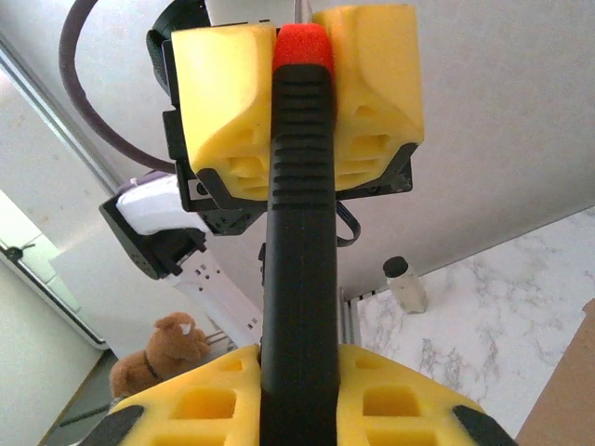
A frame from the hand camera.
distance camera to point column 199, row 56	76 millimeters
point column 504, row 356 camera range	510 millimeters
point column 540, row 177 distance to camera	706 millimeters
distance from camera to point column 575, row 216	651 millimeters
point column 327, row 54 observed depth	77 millimeters
